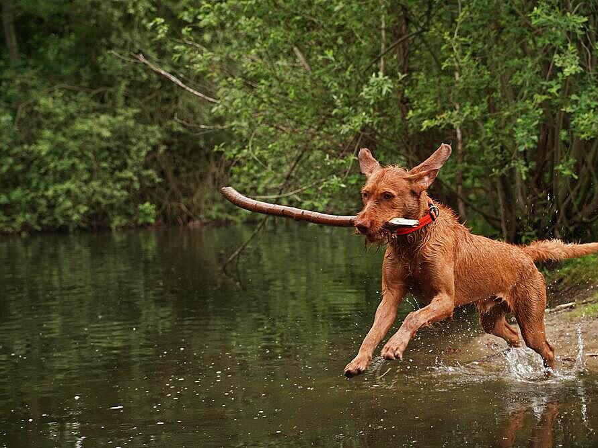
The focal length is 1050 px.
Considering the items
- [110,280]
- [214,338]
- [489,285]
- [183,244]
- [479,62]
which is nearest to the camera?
[489,285]

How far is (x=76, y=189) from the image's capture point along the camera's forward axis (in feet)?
118

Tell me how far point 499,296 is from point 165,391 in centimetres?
345

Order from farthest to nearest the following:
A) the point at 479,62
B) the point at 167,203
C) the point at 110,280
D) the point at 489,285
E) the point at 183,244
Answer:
the point at 167,203 → the point at 183,244 → the point at 110,280 → the point at 479,62 → the point at 489,285

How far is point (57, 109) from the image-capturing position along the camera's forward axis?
36.3m

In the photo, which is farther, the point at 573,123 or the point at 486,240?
the point at 573,123

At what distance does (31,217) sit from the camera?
36.7 m

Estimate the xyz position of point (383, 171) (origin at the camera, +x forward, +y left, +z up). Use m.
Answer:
(7.98, -0.65, 0.40)

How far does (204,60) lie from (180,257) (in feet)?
24.8

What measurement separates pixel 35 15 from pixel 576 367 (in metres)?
33.0

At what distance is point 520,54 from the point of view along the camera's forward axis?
16.6 metres

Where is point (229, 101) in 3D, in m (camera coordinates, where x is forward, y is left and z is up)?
(19.51, 1.29, 2.28)

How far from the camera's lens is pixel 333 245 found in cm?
2755

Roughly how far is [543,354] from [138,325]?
6966mm

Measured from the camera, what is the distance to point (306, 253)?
2538 cm

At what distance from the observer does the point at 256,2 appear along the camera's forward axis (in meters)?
17.3

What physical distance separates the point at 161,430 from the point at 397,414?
201 centimetres

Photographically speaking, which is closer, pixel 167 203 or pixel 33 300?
pixel 33 300

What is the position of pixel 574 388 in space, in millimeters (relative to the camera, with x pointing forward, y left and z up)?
(9602, -2526, -1509)

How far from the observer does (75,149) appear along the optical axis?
3623 centimetres

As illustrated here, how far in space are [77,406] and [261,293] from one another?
27.5 feet

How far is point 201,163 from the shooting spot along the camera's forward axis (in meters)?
39.1

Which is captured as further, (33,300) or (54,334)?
(33,300)
